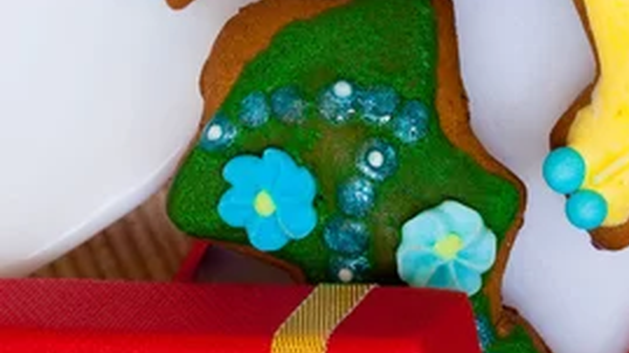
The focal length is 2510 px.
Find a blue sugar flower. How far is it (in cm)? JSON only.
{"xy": [270, 199], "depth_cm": 37.0}
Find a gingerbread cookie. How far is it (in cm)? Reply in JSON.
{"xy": [389, 202], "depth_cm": 37.0}
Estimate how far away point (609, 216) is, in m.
0.370
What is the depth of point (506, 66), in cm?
38.6
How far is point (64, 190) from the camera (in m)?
0.379
